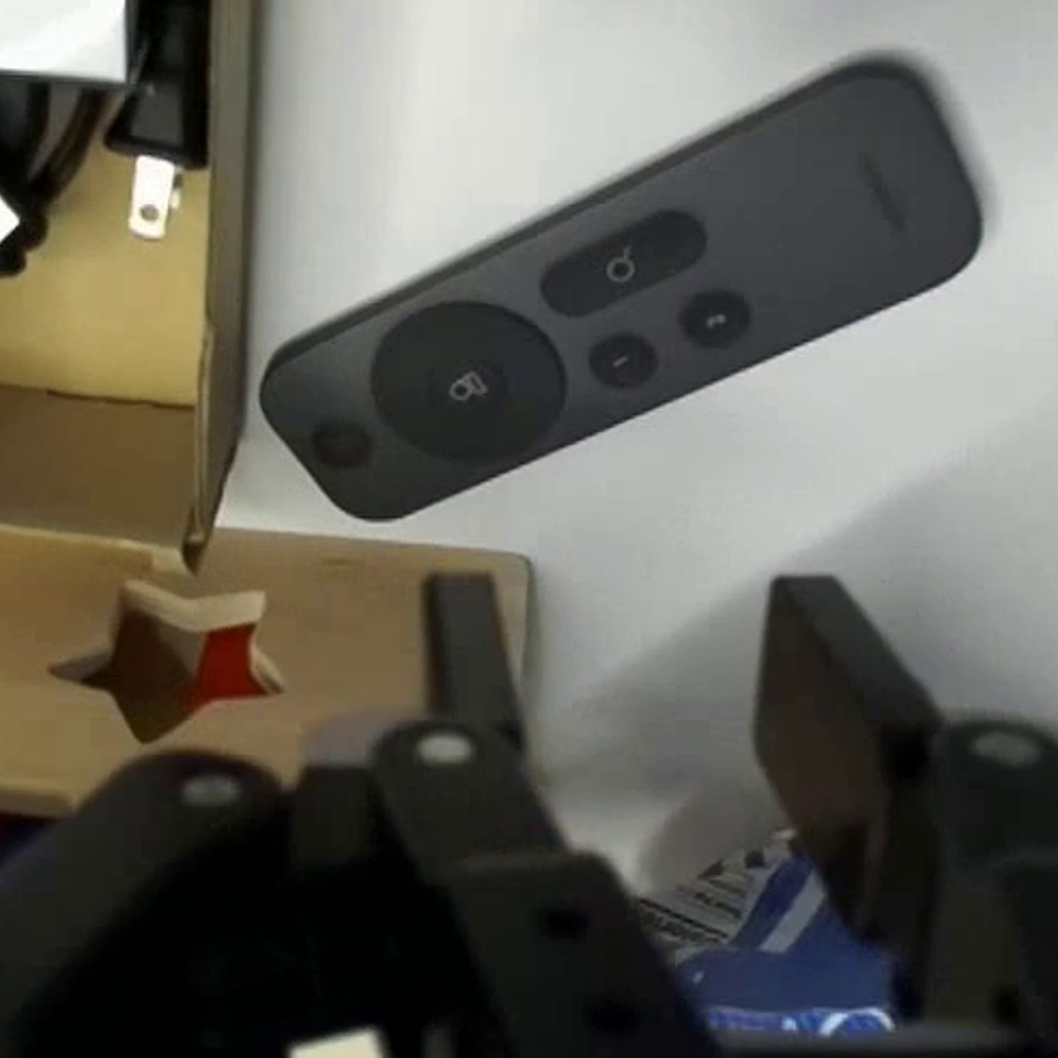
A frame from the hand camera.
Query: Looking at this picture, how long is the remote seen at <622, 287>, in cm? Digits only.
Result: 14.1
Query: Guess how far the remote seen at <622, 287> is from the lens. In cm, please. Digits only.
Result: 30.2
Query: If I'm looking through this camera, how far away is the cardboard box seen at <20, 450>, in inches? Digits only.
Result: 12.7
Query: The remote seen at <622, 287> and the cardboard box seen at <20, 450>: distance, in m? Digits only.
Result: 0.125
